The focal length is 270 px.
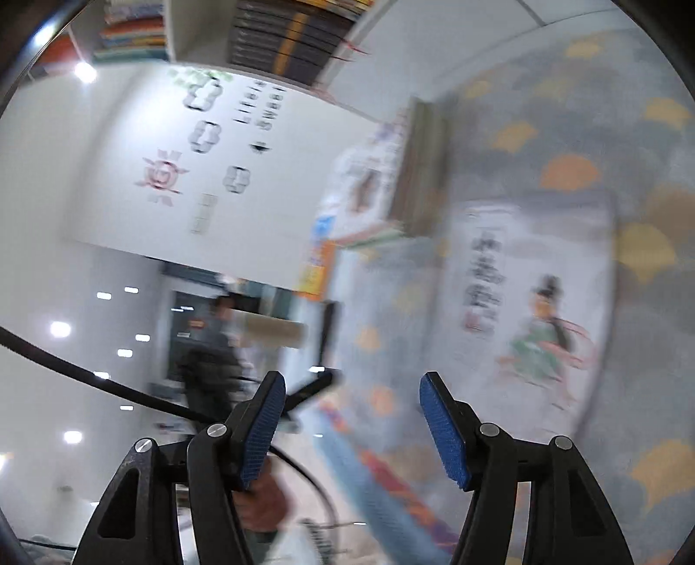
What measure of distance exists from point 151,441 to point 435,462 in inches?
9.33

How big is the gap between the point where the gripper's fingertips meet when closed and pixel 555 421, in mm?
144

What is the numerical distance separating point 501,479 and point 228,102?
198.2 cm

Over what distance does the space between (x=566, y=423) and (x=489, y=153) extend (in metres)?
0.265

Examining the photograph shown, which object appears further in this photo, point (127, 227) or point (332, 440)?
point (127, 227)

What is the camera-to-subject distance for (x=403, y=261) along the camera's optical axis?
340 mm

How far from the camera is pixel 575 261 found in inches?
5.45

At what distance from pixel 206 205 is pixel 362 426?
5.030 feet

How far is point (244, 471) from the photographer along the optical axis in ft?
0.202

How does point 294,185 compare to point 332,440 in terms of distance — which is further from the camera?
point 294,185

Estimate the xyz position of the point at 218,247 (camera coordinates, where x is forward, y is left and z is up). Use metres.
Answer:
(1.426, 0.777, 0.350)

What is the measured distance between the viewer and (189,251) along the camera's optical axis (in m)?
1.376

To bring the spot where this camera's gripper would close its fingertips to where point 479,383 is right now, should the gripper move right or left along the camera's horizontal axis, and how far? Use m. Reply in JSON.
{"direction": "right", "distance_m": 0.108}

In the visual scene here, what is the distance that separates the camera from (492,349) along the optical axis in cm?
19.7

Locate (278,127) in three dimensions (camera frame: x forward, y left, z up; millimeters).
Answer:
(1400, 462, 1154)

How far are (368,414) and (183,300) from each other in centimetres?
385.8

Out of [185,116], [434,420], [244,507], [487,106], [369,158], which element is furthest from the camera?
[185,116]

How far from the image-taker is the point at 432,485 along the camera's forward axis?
20.8 centimetres

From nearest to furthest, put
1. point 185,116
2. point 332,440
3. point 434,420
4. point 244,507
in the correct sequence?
point 434,420, point 244,507, point 332,440, point 185,116

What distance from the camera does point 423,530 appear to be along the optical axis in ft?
0.632

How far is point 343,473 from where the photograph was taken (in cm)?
35.6

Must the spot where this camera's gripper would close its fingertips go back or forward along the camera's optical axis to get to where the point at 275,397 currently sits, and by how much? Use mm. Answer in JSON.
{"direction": "back", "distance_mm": 30}

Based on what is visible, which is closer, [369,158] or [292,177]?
[369,158]

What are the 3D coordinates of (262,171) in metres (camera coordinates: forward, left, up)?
(1.422, 0.531, 0.819)

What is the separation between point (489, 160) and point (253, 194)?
1495 millimetres

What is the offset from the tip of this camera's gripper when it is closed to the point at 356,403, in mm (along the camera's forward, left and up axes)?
(241, -9, -103)

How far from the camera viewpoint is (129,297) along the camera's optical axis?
2.961 meters
